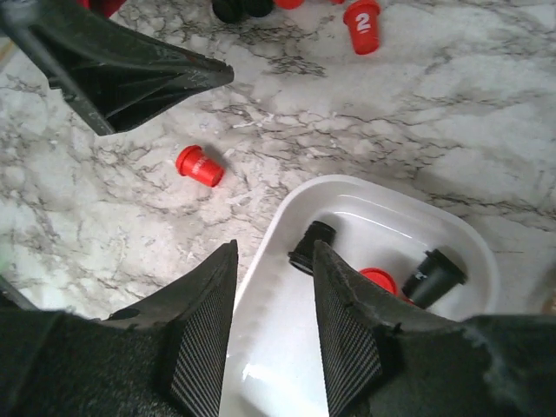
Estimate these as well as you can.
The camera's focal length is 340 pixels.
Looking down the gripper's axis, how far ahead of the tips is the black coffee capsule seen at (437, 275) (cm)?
The forward offset of the black coffee capsule seen at (437, 275) from the gripper's fingertips along the gripper's axis is 4.3 centimetres.
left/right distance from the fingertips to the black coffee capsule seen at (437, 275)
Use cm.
The side-to-side move that centers the gripper on the black coffee capsule seen at (437, 275) is 12.3 centimetres to the right.
